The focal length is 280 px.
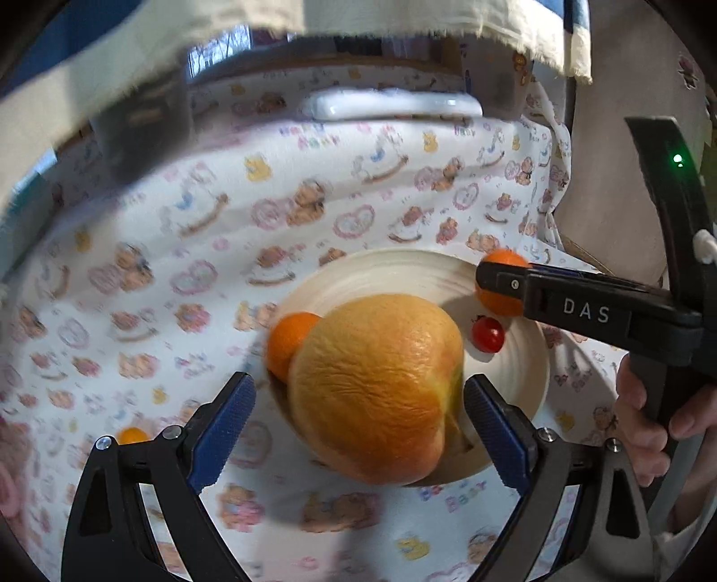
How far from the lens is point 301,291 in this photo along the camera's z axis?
21.4 centimetres

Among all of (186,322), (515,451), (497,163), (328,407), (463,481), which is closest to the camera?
(515,451)

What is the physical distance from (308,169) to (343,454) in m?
0.160

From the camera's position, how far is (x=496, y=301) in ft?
0.548

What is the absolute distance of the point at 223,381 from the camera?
185mm

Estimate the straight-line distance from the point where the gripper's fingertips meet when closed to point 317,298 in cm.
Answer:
10.0

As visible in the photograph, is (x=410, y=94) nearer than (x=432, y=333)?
No

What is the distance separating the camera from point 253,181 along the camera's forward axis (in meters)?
0.150

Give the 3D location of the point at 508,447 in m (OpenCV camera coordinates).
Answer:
(0.046, 0.045, 0.065)

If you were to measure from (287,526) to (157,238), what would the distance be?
19.0cm

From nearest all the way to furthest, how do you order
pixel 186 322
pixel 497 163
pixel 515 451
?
pixel 515 451 → pixel 186 322 → pixel 497 163

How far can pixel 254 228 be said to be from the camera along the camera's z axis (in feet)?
0.566

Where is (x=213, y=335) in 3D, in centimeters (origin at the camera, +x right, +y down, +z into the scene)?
(-12.3, 3.2, 21.2)

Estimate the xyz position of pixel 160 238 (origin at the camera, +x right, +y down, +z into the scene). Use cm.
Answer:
(-12.5, -3.8, 13.9)

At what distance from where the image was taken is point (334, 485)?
0.132 metres

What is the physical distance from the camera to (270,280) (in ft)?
0.720

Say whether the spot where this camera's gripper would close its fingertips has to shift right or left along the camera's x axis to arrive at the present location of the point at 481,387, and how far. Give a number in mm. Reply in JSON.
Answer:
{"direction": "right", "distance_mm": 47}

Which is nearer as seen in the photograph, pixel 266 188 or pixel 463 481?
pixel 463 481

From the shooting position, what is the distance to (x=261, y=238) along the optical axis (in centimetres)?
18.2

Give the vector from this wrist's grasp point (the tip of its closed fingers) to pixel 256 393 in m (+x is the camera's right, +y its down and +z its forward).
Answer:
(-0.071, 0.033, 0.048)

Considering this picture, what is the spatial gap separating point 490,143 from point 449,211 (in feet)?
0.283

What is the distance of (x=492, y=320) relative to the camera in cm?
18.3

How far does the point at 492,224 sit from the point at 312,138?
0.240 metres

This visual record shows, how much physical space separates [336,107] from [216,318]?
19.1 cm

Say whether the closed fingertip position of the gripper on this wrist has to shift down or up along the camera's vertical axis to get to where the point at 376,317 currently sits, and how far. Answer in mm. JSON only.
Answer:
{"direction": "up", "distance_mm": 28}

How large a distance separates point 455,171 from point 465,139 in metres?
0.033

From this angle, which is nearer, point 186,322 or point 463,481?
point 463,481
